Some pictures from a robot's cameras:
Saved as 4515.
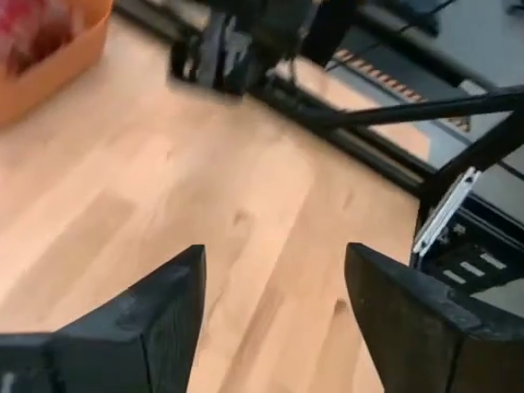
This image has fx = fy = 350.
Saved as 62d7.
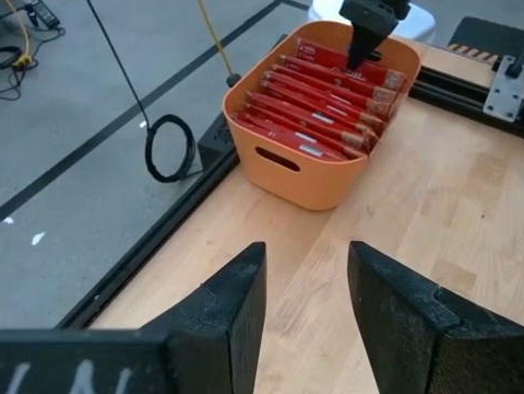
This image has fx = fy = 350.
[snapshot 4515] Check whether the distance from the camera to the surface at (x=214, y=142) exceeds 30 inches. No
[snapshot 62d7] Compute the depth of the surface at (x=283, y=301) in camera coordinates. Approx. 15.7 inches
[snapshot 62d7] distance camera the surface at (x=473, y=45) Approx. 85.6 inches
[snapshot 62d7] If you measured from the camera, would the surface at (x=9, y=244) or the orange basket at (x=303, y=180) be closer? The orange basket at (x=303, y=180)
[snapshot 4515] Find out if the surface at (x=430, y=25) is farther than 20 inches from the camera Yes
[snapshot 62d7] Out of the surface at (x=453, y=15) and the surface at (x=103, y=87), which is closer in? The surface at (x=103, y=87)
